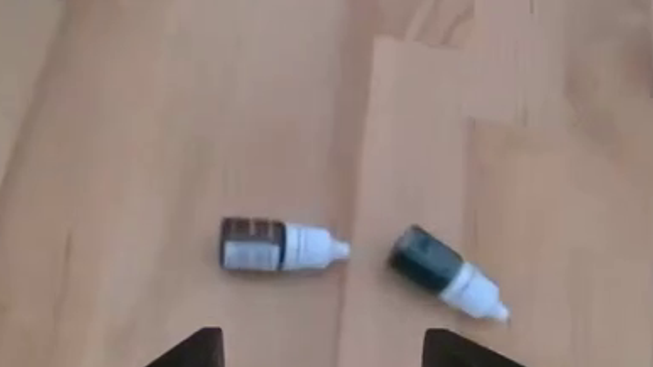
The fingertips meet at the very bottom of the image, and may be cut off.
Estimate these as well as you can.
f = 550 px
<question>What is the remaining forward travel for the fingers to reach the white cap seen at x=472, y=293? Give it in m.</question>
<answer>Around 0.097 m.</answer>
<question>Tell me whether the white cap seen at x=472, y=293 is left or right of the end effector.</question>
<answer>Right.</answer>
